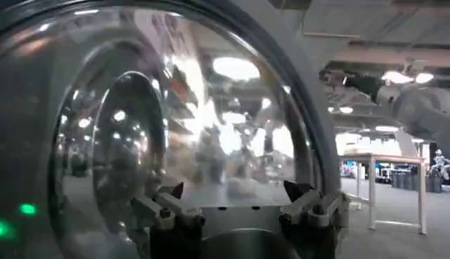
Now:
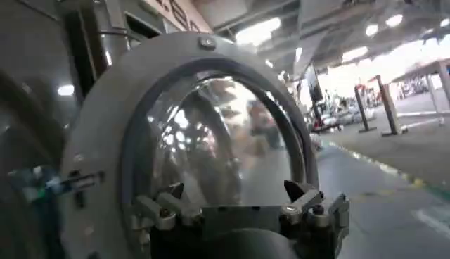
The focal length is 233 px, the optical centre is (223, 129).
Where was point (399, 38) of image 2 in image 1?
[346, 125]
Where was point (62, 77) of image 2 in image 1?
out of view
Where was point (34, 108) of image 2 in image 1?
out of view
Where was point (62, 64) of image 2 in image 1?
out of view
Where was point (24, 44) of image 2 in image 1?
out of view
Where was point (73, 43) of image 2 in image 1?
out of view
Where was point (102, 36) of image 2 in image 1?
out of view
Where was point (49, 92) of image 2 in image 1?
out of view
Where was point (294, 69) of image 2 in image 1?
[256, 116]
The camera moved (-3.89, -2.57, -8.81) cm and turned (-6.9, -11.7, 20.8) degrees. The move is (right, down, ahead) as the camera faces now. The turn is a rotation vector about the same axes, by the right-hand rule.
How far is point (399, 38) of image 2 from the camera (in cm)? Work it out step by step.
Match in image 1: (346, 125)
Lens distortion: small
Without the rotation = (346, 125) rotated by (6.9, 11.7, -20.8) degrees = (401, 34)
Parallax in y = 34 - 38 = -4 px, too small to triangulate
Depth ≈ 469.4 cm
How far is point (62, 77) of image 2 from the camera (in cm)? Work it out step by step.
Match in image 1: out of view, so can't triangulate
Depth ≈ 34.1 cm
